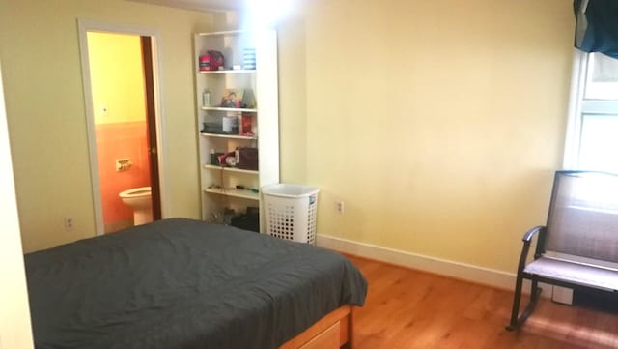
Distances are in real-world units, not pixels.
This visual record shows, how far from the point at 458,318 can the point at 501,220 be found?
85 centimetres

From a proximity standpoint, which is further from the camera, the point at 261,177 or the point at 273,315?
the point at 261,177

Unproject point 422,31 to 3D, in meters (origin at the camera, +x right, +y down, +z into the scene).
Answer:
(0.87, -1.09, 3.68)

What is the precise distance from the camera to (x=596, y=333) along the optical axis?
2.93 metres

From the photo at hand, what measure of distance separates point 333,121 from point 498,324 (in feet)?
6.97

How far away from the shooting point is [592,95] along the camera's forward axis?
10.3 feet

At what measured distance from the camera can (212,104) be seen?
486 centimetres

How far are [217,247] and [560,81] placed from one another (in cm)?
248

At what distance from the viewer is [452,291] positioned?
11.6 feet

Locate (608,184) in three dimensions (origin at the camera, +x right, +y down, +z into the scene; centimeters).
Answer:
(191, 6, 306)

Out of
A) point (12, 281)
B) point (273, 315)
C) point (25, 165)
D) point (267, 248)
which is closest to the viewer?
point (12, 281)

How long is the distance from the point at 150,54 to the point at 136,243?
2.16 meters

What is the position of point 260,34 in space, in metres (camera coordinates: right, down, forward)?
(-0.43, -1.24, 4.25)

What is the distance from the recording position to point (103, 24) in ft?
13.0

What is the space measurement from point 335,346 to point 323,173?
2.04 metres

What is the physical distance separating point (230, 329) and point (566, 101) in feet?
8.58

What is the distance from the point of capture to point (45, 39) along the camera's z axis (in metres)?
3.59

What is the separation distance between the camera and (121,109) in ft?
16.9

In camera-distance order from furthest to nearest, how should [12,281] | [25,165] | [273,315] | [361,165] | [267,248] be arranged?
[361,165] → [25,165] → [267,248] → [273,315] → [12,281]

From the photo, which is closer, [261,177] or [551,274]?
[551,274]

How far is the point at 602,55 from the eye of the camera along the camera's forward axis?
3105 mm

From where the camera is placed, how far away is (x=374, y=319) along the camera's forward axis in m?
3.13

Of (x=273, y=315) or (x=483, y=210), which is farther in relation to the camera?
(x=483, y=210)
